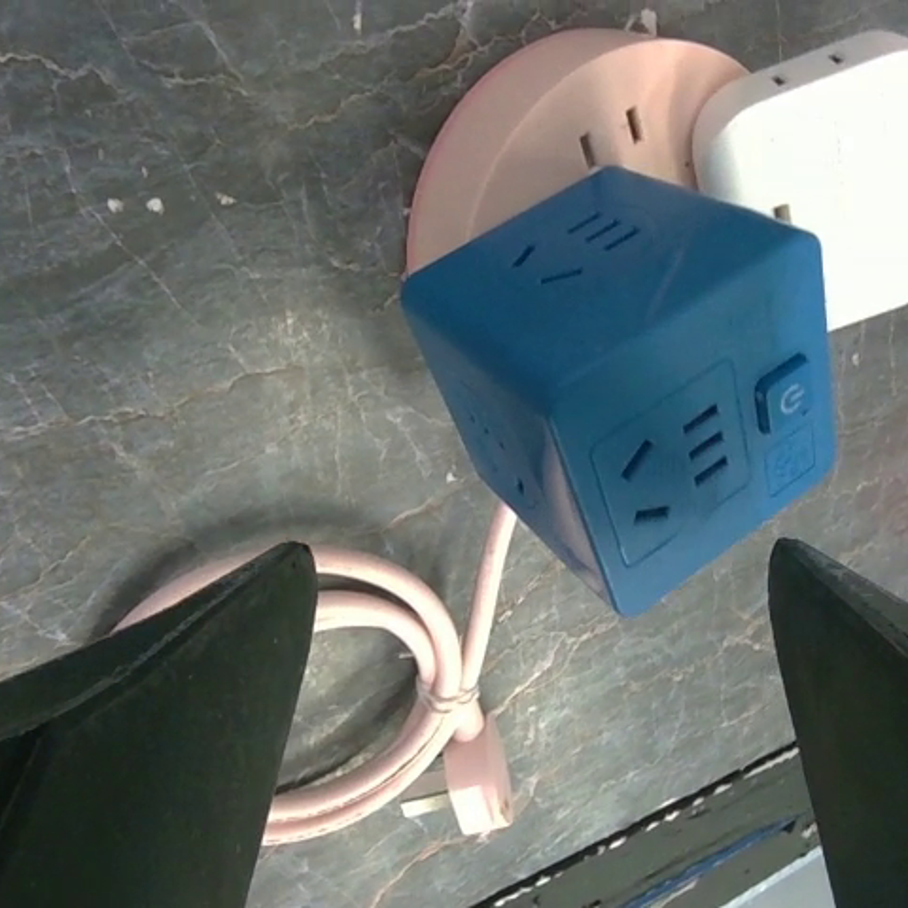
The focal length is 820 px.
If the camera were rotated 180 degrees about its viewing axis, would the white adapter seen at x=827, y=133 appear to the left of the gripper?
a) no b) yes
b
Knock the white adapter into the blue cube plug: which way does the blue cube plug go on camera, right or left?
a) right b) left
b
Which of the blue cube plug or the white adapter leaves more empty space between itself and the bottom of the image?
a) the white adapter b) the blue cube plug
a
